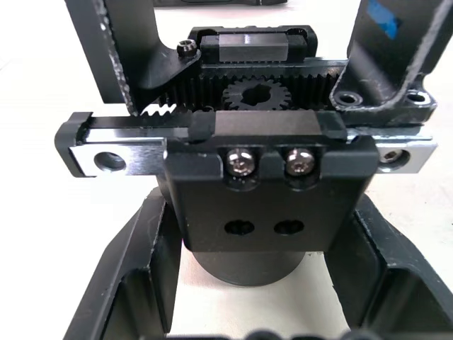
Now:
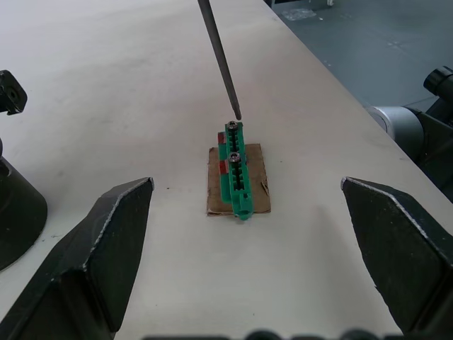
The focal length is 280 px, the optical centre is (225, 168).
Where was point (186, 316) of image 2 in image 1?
out of view
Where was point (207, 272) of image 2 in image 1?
out of view
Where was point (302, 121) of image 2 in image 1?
out of view
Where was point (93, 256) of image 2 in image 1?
on the gripper
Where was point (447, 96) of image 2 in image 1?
out of view
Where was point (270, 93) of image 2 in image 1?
out of view
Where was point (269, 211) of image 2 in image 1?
out of view
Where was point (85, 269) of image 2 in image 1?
on the gripper
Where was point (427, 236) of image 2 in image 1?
on the gripper
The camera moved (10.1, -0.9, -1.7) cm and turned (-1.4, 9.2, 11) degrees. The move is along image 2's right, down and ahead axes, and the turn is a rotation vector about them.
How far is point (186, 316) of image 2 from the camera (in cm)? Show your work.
In image 1: out of view, so can't triangulate
Estimated depth ≈ 9.7 cm
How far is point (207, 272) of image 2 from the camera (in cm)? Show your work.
In image 1: out of view, so can't triangulate
Estimated depth ≈ 10.6 cm
